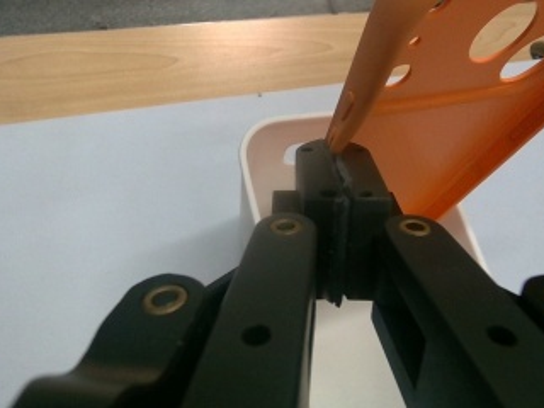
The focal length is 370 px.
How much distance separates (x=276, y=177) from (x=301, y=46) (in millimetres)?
188

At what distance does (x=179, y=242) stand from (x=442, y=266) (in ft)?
0.64

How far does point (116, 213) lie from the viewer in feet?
0.79

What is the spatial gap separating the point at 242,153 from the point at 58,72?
0.739 ft

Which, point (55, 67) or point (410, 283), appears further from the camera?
point (55, 67)

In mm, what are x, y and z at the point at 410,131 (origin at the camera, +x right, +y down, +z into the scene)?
(51, -26, 131)

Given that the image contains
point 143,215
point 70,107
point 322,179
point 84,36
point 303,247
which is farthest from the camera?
point 84,36

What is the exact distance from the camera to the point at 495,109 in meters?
0.14

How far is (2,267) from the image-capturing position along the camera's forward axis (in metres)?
0.22

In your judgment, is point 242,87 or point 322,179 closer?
point 322,179

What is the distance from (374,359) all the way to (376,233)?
0.547 feet

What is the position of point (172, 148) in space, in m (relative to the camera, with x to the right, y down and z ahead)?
(-0.068, -0.038, 0.264)

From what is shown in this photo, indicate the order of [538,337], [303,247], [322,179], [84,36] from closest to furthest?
[538,337]
[303,247]
[322,179]
[84,36]

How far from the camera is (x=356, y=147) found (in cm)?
11.8

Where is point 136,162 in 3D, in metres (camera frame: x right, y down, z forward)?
(-0.090, -0.028, 0.256)

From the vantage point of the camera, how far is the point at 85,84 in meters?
0.30

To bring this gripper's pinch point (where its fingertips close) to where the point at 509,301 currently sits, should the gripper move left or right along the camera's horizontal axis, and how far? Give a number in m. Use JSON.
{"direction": "right", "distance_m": 0.024}

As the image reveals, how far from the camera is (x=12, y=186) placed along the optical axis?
0.24 meters

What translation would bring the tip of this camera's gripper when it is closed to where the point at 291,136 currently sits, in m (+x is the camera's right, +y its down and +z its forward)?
(-0.004, -0.029, 0.076)

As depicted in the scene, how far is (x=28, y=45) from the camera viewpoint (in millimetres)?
308

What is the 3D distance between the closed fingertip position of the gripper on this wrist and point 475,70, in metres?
0.06

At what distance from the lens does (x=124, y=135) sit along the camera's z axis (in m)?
0.26

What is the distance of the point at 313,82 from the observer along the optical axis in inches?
12.97

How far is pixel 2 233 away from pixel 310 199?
21.8cm

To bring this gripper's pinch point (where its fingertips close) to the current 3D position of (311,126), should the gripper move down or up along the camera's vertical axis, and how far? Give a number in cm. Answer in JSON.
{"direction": "up", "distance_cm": 3.3}

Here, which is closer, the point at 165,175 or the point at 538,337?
the point at 538,337

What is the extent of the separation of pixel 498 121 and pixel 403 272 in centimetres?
11.1
